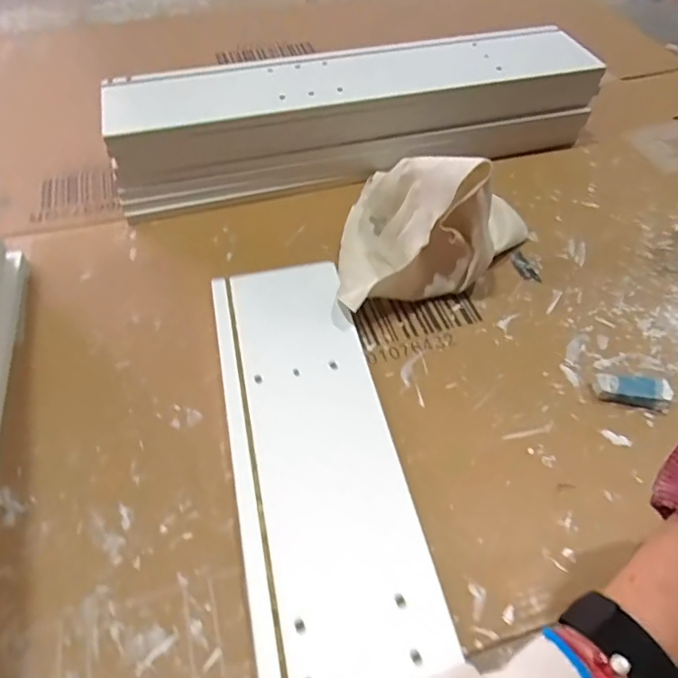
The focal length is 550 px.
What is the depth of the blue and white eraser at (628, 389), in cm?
45.1
